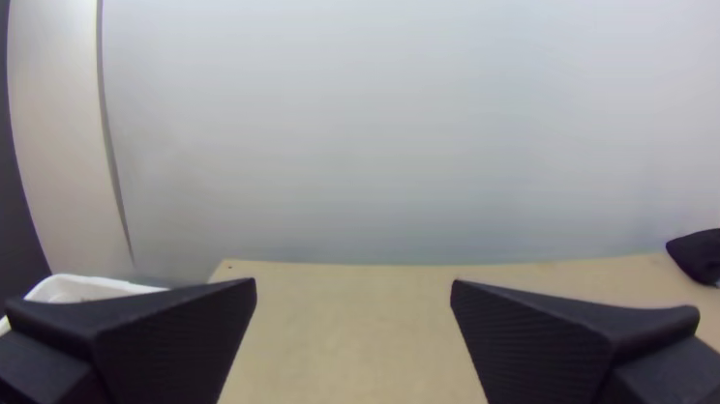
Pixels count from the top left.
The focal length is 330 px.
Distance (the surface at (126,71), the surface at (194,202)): 35.0 cm.
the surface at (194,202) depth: 67.3 cm.
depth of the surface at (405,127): 60.2 cm.
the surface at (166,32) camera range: 54.4 cm.
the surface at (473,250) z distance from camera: 68.5 cm.
